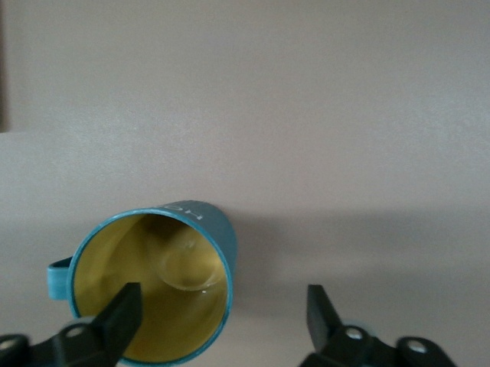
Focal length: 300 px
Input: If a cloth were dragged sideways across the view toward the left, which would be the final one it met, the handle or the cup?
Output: the handle
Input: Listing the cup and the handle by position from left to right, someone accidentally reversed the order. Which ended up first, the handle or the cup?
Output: the cup
